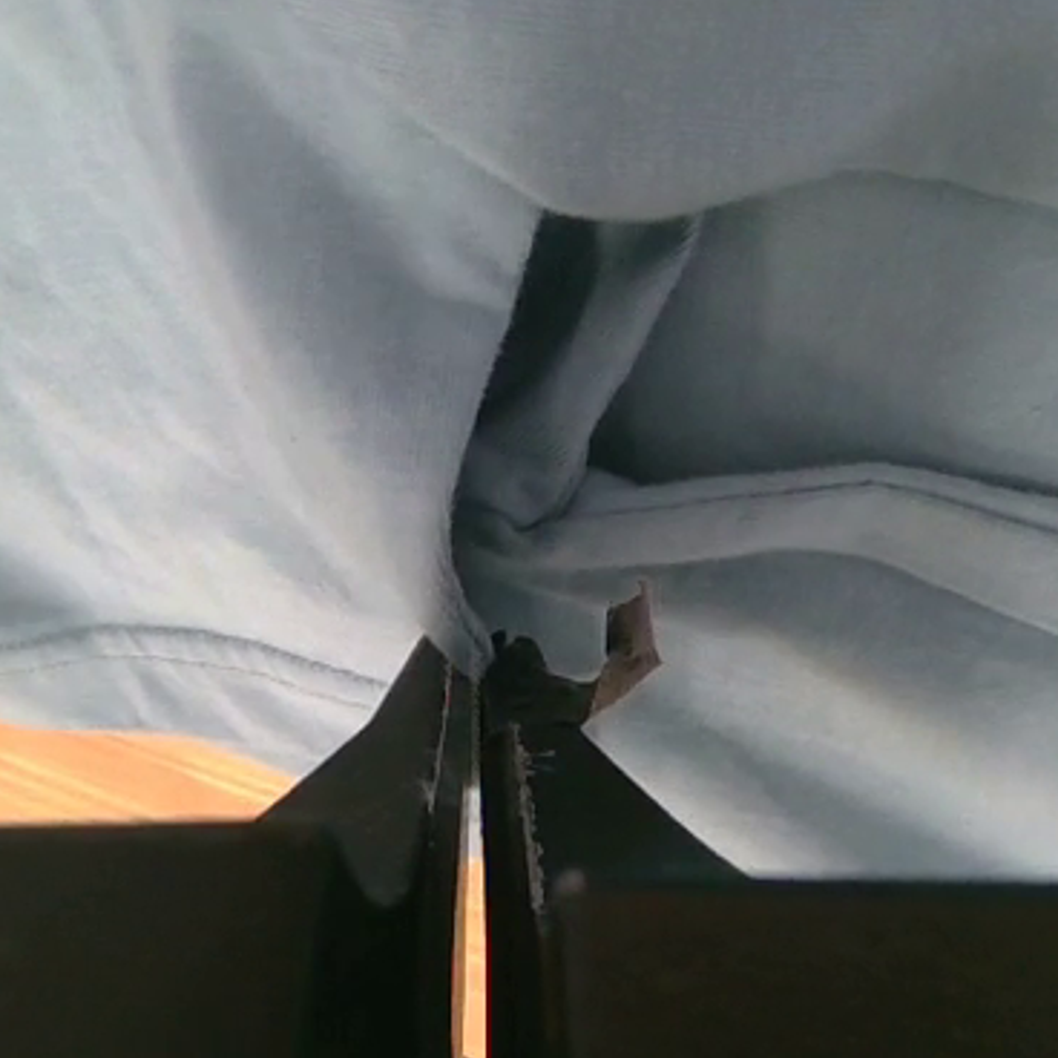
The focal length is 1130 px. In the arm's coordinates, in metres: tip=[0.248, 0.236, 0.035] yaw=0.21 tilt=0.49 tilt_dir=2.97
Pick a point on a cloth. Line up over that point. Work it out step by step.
Cloth: at (194, 271)
Going straight down, the gripper lands at: (524, 595)
Gap right in the picture ≈ -0.042 m
Gap up in the picture ≈ 0.044 m
Picture right, in the arm's axes = (cos(yaw), sin(yaw)) = (cos(0.21), sin(0.21)) = (0.978, 0.208)
Picture up, in the arm's axes = (-sin(yaw), cos(yaw)) = (-0.208, 0.978)
Move = gap right × picture right + gap up × picture up = -0.042 × (0.978, 0.208) + 0.044 × (-0.208, 0.978) = (-0.050, 0.034) m
Goal = tip + move = (0.248, 0.236) + (-0.050, 0.034) = (0.198, 0.270) m
Length of the move = √((-0.050)² + 0.034²) = 0.060 m
Lined up before moving (within 0.02 m)? 0.060 ≥ 0.02, so no
